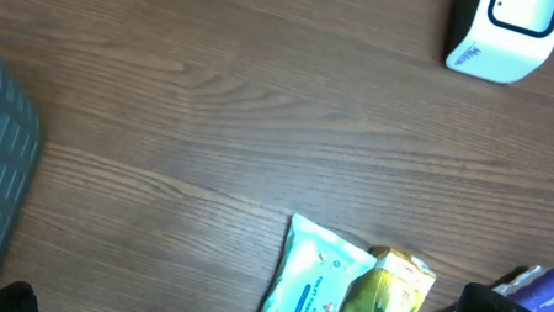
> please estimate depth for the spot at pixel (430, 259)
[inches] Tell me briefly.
17 inches.
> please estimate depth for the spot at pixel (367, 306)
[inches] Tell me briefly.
14 inches.
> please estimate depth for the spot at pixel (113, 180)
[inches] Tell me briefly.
15 inches.
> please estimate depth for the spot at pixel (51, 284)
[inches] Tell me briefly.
14 inches.
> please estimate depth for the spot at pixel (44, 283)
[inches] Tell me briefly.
14 inches.
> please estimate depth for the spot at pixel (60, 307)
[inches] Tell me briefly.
14 inches.
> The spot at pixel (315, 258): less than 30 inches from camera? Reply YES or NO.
YES.
